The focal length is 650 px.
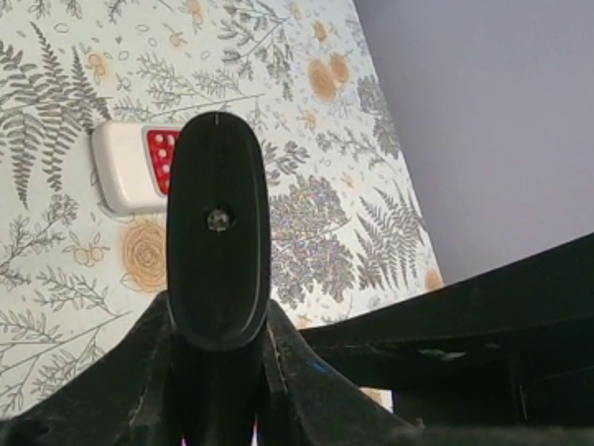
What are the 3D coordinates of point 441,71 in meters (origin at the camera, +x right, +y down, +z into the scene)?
(0.150, -0.159, 0.699)

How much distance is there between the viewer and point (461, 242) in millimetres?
718

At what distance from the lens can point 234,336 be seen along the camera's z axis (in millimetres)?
86

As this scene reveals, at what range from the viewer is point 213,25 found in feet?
1.59

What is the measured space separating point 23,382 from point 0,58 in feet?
0.56

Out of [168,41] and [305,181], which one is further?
[305,181]

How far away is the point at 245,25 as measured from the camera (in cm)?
52.0

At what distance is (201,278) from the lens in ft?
0.29

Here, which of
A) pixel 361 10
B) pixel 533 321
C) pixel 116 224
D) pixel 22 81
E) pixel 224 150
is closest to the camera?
pixel 224 150

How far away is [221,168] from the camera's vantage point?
0.303 feet

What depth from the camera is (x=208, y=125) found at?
0.313ft

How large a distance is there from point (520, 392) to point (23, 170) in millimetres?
261

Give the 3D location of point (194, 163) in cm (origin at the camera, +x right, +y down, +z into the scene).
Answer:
(-1.5, -0.9, 9.3)

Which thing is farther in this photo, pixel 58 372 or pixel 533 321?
pixel 58 372

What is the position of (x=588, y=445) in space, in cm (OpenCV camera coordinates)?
(1.6, 1.2, 3.6)

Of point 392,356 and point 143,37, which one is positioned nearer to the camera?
point 392,356

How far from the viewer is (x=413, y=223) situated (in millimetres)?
665

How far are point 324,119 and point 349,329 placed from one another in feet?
1.39

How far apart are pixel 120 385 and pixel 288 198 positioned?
0.42 metres

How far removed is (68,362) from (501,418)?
22.0 cm

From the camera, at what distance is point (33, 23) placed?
355 millimetres

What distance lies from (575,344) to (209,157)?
122 mm

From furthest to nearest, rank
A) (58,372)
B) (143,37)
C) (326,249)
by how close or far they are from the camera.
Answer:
(326,249) → (143,37) → (58,372)
